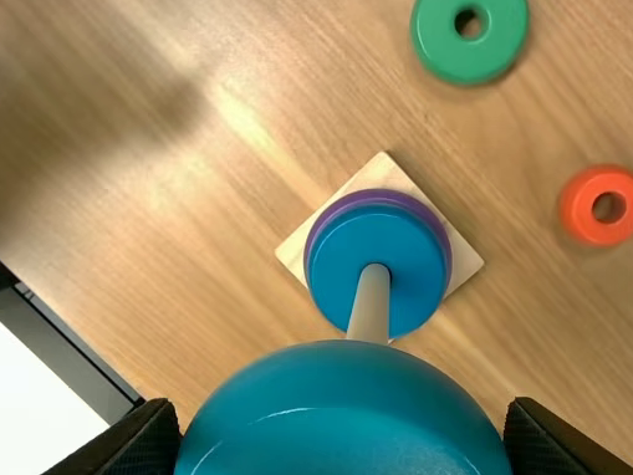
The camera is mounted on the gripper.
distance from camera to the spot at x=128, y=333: 318 mm
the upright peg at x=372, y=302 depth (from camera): 178 mm
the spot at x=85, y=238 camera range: 309 mm
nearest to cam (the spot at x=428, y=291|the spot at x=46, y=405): the spot at x=428, y=291
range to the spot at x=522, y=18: 232 mm
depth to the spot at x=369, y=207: 227 mm
